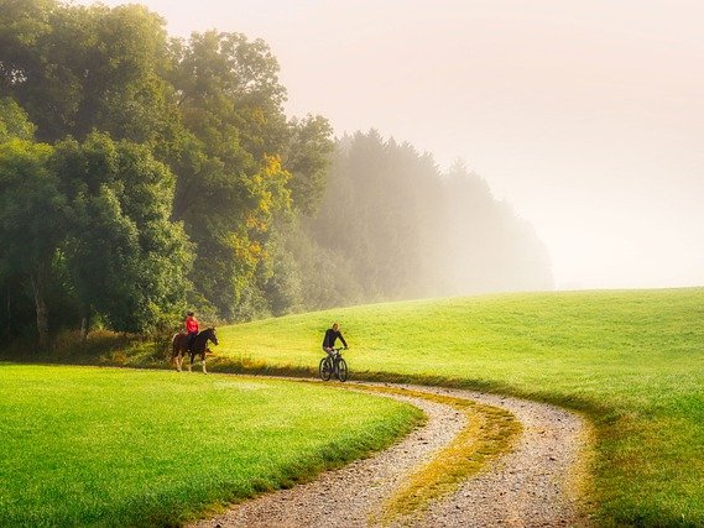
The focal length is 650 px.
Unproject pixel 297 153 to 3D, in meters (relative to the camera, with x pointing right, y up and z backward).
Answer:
(-6.35, 12.87, -75.78)

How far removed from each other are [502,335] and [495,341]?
7.61ft

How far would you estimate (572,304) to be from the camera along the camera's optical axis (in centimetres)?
6403

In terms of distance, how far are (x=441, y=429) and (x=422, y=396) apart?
325 inches

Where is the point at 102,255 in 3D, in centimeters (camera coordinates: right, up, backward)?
(-1775, 61, -4640)

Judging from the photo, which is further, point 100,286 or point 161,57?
point 161,57

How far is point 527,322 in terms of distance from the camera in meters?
57.7

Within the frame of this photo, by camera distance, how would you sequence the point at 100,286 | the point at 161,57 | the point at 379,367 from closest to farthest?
the point at 379,367 → the point at 100,286 → the point at 161,57

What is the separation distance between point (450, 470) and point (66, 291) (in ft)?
143

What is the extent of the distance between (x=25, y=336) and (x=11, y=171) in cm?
1349

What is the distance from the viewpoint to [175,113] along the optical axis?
62893mm

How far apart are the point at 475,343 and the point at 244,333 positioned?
2144cm

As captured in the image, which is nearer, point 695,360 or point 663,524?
point 663,524

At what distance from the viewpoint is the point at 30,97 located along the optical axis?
192 ft

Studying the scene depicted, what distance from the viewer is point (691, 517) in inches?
427

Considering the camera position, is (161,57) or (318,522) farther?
(161,57)

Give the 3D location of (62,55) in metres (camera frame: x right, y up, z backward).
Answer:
(-25.05, 18.10, -56.60)

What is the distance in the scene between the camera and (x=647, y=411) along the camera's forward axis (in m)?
20.6

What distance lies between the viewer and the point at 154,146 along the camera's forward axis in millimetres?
58123

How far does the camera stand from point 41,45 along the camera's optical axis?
5601cm

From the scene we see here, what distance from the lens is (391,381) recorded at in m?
34.9

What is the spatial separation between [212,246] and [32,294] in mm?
20304

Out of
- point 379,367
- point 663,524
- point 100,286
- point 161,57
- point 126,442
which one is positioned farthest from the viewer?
point 161,57
